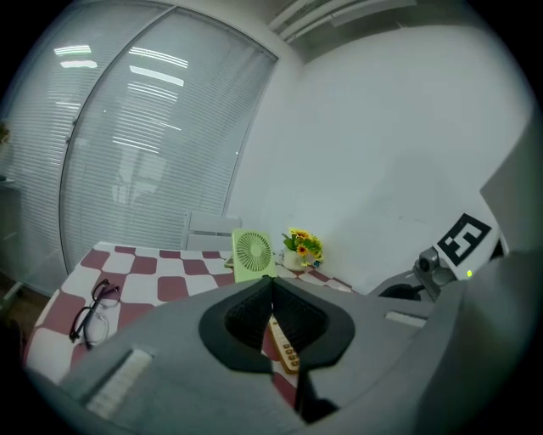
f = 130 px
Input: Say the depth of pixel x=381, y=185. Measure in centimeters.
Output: around 40.9 centimeters
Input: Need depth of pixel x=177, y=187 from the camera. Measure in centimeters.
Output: around 60.9 centimeters
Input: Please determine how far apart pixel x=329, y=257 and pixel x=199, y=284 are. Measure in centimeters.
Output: around 50.4 centimeters
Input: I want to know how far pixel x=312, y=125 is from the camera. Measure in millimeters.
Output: around 713 millimeters
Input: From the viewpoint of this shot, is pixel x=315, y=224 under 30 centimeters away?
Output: no
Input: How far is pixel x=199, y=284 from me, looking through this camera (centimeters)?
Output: around 25.4 centimeters
